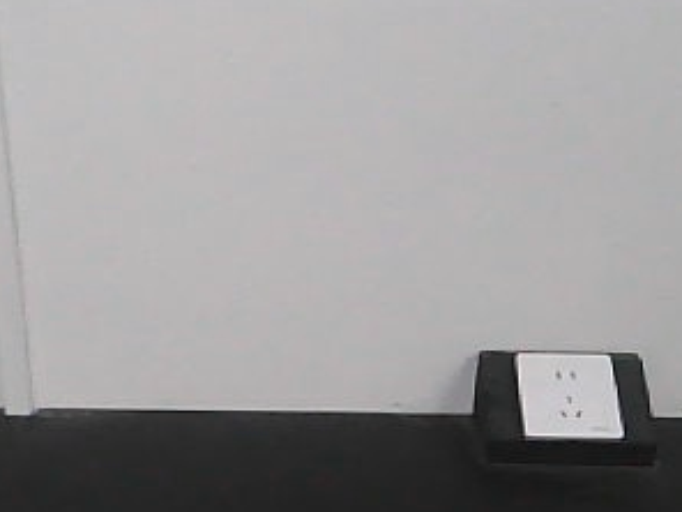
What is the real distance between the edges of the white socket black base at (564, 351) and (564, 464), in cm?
10.4
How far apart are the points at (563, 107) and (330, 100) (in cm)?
19.7
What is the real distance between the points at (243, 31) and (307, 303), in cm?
25.0
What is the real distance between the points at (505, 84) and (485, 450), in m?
0.317
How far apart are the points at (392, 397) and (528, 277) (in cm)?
17.0
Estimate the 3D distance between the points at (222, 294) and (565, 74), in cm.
35.4
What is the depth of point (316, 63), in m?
0.945
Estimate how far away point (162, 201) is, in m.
1.007
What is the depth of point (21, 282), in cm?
102.9
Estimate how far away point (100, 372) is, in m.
1.078
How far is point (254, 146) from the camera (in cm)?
98.1
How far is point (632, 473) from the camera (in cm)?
98.9
